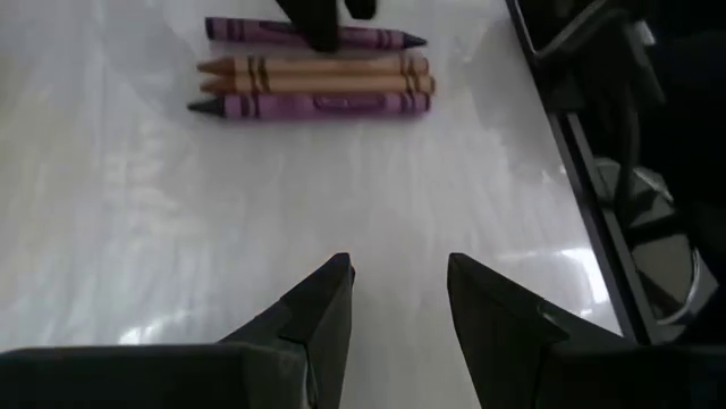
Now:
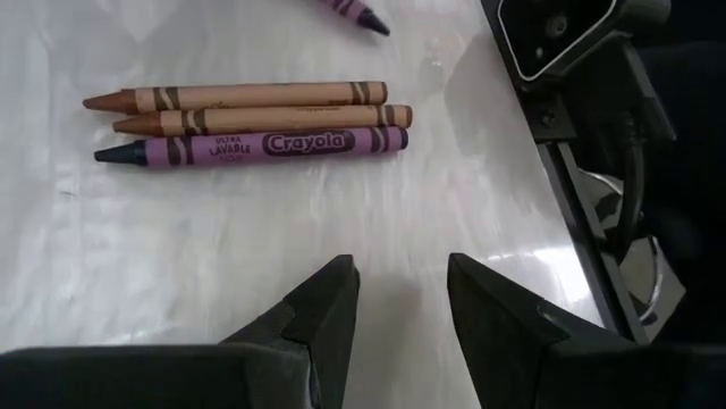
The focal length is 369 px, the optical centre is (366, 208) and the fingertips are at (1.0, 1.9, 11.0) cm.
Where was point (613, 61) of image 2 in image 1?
[612, 37]
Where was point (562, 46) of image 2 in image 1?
[566, 21]
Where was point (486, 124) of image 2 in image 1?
[502, 99]
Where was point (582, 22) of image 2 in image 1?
[585, 2]
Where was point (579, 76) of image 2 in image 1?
[586, 54]
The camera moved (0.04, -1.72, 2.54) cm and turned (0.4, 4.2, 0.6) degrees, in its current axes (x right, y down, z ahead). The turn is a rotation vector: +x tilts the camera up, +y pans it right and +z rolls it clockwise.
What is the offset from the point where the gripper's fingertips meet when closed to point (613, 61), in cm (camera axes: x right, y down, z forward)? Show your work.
Match in image 1: (612, 37)
Lens distortion: small
Without the rotation = (612, 37) rotated by (-0.4, -4.2, -0.6) degrees = (572, 45)
Shift in x = 572 - 613 = -41 px
Pixels from centre = 572 - 366 = 206 px
Depth = (focal length * move right - pixels from centre * move ahead) / shift = (369 * 0.04 - 206 * 2.54) / (-41) = (14.76 - 523.24) / (-41) = -508.48 / (-41) = 12.4 cm
Right of the camera = (x - centre x) * depth / focal length = (613 - 366) * 12.4 / 369 = 8.3 cm
Down from the camera = (y - centre y) * depth / focal length = (61 - 208) * 12.4 / 369 = -4.9 cm
Offset = (right, down, depth) - fingertips = (8.3, -4.9, 12.4) - (1.0, 1.9, 11.0) = (7.3, -6.8, 1.4) cm
If I closed now, would that point be between the fingertips? no
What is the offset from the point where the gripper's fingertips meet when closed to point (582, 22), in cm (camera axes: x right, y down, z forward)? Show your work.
Match in image 1: (585, 2)
Lens distortion: small
Without the rotation = (585, 2) rotated by (-0.4, -4.2, -0.6) degrees = (547, 11)
Shift in x = 547 - 582 = -35 px
Pixels from centre = 547 - 366 = 181 px
Depth = (focal length * move right - pixels from centre * move ahead) / shift = (369 * 0.04 - 181 * 2.54) / (-35) = (14.76 - 459.74) / (-35) = -444.98 / (-35) = 12.7 cm
Right of the camera ≈ 7.6 cm
Down from the camera ≈ -6.5 cm
Offset = (right, down, depth) - fingertips = (7.6, -6.5, 12.7) - (1.0, 1.9, 11.0) = (6.6, -8.4, 1.7) cm
If I closed now, would that point be between the fingertips? no
